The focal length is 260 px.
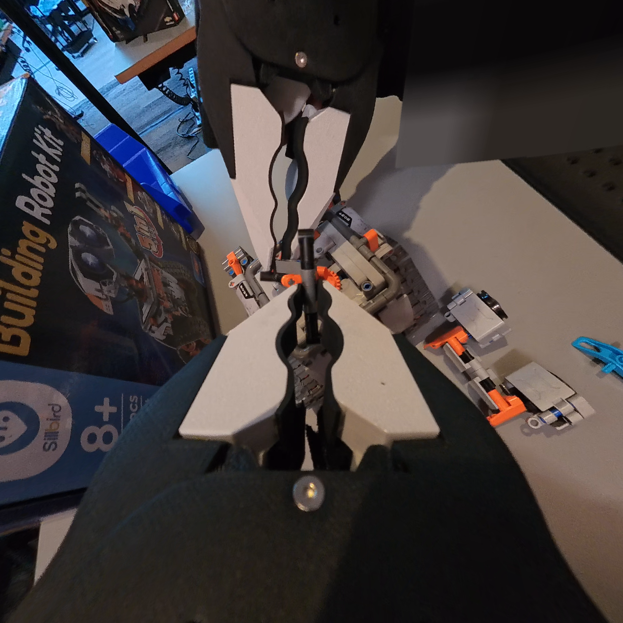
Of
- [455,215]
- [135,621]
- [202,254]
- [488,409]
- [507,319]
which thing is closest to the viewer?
[135,621]

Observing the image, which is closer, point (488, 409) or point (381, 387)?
point (381, 387)

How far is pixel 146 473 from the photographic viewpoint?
56 millimetres

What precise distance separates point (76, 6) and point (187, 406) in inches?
231.29

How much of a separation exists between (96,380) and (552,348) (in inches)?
13.64

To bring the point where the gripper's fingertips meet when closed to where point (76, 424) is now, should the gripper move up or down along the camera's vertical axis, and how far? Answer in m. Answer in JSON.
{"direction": "down", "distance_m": 0.075}

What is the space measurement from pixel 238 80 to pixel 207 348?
12.6cm

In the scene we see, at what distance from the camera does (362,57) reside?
130 mm

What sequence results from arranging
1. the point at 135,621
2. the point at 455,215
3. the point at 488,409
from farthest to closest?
the point at 455,215, the point at 488,409, the point at 135,621

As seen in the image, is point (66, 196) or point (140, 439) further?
point (66, 196)

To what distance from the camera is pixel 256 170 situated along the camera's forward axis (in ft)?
0.468

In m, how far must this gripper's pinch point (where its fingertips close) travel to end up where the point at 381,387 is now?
0.088

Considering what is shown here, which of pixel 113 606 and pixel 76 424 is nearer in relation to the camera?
pixel 113 606

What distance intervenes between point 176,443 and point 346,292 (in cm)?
14.3

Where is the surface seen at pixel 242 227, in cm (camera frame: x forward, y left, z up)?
(39.7, 10.5, 12.8)

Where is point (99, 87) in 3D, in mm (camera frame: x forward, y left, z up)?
(2865, 2327, 2452)

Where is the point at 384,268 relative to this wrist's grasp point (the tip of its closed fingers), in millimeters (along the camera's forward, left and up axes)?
(23, -49, 13)

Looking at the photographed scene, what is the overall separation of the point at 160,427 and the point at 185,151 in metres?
2.423

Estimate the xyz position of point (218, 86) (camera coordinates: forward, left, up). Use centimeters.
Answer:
(12.2, 4.4, 10.5)

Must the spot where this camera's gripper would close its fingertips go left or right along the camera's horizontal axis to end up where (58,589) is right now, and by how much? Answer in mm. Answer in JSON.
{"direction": "left", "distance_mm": 40}

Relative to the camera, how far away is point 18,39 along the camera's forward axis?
2.732 meters

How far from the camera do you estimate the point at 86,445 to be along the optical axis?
0.138 metres

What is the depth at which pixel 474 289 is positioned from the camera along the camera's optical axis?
264mm

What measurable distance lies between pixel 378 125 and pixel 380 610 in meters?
0.486

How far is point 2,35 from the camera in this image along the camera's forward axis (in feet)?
6.911

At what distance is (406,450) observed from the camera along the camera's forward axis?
0.060 metres

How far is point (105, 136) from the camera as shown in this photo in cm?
43.4
